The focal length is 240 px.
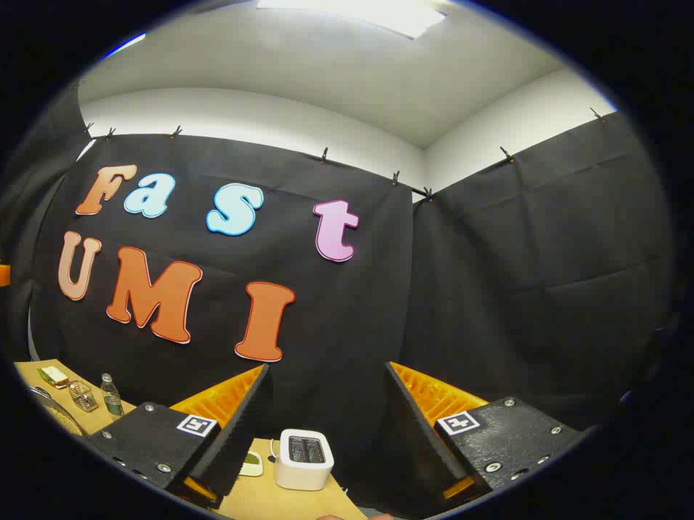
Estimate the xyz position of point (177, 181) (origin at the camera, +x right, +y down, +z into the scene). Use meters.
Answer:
(-0.634, -0.349, 0.663)

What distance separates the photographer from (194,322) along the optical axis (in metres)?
0.624

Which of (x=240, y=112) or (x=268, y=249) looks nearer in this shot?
(x=268, y=249)

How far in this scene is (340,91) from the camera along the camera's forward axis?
4.671 feet

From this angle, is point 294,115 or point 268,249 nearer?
point 268,249

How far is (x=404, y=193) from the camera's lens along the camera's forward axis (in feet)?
3.492

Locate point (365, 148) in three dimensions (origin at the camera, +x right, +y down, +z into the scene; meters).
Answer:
(0.175, -1.070, 1.757)

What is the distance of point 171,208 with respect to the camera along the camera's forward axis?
2.089 ft

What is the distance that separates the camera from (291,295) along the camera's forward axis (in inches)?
30.89

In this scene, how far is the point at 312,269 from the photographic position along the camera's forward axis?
2.722ft

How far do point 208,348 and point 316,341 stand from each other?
15.35 inches

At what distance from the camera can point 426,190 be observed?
1.108 meters

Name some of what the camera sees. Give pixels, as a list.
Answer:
- bottle (112, 396)
- flat packet (53, 376)
- glass container (82, 396)
- white toaster (303, 458)

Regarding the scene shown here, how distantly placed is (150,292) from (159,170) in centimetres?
55.8

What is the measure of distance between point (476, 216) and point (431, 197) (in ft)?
1.110

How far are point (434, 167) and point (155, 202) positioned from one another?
1931 millimetres

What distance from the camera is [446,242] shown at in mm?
931

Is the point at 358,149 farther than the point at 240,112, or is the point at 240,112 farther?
the point at 358,149
